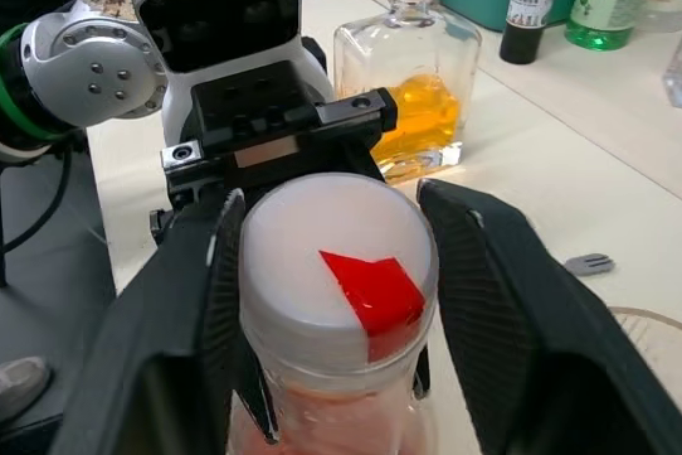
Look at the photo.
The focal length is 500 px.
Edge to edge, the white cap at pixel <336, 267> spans 3.3cm.
